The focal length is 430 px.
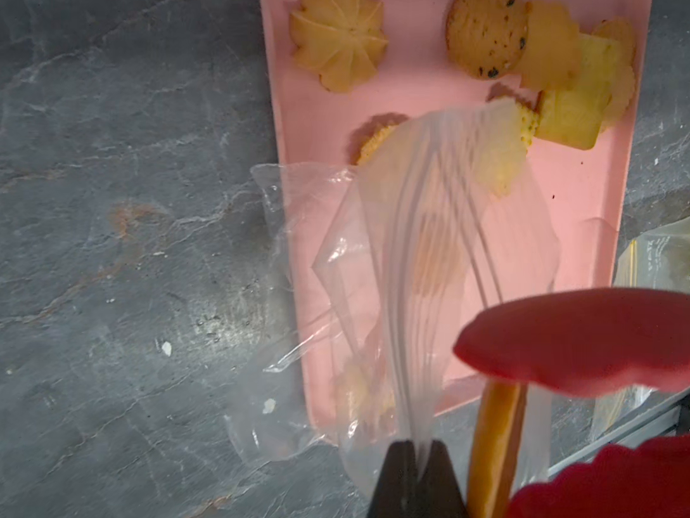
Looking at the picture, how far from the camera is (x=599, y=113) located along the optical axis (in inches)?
8.33

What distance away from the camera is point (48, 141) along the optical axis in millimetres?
170

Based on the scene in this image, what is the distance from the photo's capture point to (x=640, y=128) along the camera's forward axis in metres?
0.260

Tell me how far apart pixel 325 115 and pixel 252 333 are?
10.5 cm

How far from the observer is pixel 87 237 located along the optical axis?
0.184 meters

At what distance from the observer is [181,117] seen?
0.587 feet

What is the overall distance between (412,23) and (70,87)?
137 mm

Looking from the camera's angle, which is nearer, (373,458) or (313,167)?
(313,167)

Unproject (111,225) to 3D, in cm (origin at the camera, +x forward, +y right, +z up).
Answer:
(18.5, -9.0, 1.4)

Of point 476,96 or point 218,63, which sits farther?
point 476,96

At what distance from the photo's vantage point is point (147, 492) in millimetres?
231

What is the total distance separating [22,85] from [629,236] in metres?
0.352

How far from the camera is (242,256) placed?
206 mm

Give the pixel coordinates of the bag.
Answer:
(427, 252)

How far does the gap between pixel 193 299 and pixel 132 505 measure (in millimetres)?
102

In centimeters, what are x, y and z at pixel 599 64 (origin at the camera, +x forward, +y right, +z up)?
(20.5, 13.8, 9.9)

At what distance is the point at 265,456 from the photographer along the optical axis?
24.7 cm

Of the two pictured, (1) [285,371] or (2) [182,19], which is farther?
(1) [285,371]
